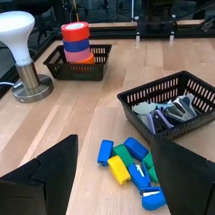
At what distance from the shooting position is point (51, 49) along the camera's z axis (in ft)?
2.18

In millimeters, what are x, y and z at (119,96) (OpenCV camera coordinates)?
(20, -19, 344)

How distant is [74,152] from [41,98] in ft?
1.25

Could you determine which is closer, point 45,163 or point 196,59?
point 45,163

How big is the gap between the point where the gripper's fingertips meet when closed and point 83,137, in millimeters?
244

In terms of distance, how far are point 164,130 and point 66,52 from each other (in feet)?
0.97

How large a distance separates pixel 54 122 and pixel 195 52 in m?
0.45

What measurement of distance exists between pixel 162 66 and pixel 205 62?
11.2cm

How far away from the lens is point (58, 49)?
0.54m

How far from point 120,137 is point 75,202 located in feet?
0.43

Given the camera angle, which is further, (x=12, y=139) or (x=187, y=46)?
(x=187, y=46)

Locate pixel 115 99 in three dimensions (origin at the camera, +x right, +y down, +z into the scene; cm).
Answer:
(1.6, -1.6, 42.3)

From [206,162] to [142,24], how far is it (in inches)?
26.98

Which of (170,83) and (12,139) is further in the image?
(170,83)

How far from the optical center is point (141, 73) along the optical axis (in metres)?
0.50

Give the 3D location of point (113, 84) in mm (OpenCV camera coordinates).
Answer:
(14, -56, 471)

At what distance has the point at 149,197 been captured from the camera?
0.815 ft

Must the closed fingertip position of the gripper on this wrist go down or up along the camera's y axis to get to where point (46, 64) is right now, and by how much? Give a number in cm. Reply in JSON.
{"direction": "up", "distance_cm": 12.5}

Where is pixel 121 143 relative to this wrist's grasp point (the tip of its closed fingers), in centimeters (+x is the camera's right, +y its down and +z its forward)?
(2.0, 4.1, 22.2)

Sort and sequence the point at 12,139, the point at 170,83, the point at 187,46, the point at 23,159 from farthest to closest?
1. the point at 187,46
2. the point at 170,83
3. the point at 12,139
4. the point at 23,159

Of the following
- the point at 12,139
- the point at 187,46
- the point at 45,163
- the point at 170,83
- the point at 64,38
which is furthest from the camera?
the point at 187,46

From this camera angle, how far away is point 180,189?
0.08m

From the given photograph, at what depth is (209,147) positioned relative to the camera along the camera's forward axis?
0.32m

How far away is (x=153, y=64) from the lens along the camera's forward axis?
20.95 inches

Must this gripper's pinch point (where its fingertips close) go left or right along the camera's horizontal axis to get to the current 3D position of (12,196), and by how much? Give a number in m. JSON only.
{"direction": "left", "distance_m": 0.024}

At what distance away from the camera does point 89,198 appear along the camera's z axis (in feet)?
0.86

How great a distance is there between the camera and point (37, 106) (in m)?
0.42
